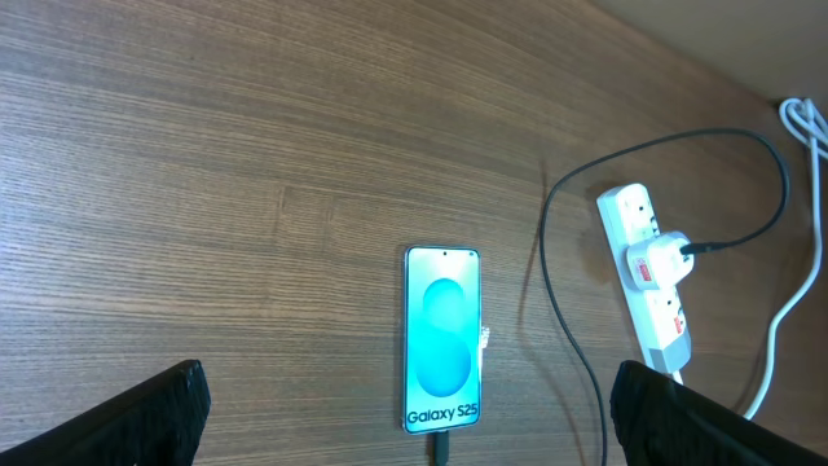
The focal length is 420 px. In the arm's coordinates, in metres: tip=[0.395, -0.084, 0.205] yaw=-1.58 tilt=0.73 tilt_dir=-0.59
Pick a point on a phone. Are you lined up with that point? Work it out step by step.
Phone: pixel (441, 339)
Spot straight below the gripper: (272, 320)
Offset right in the picture ≈ 0.132 m
Offset up in the picture ≈ -0.017 m
Picture right, in the arm's axes = (cos(yaw), sin(yaw)) = (cos(-1.58), sin(-1.58)) = (-0.009, -1.000)
Picture up, in the arm's axes = (-sin(yaw), cos(yaw)) = (1.000, -0.009)
Move = offset right · picture right + offset up · picture up = 0.132 · (-0.009, -1.000) + (-0.017) · (1.000, -0.009) = (-0.018, -0.132) m
Target = tip + move = (0.395, -0.084) + (-0.018, -0.132) = (0.377, -0.216) m
Distance to move = √((-0.018)² + (-0.132)²) = 0.133 m
Lined up (within 0.02 m)? 0.133 ≥ 0.02, so no
